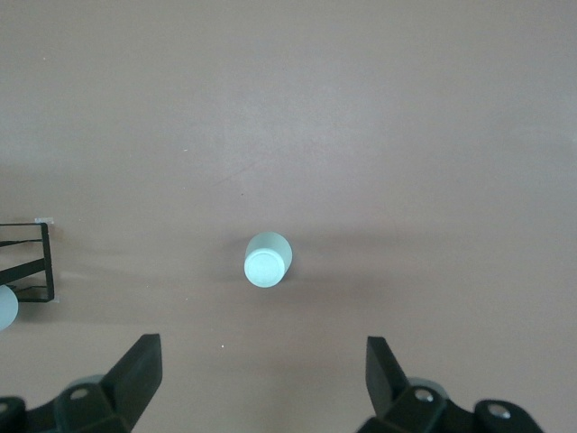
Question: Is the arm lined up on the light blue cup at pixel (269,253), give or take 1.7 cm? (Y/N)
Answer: N

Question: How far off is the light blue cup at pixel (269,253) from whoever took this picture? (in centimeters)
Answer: 47.5 cm

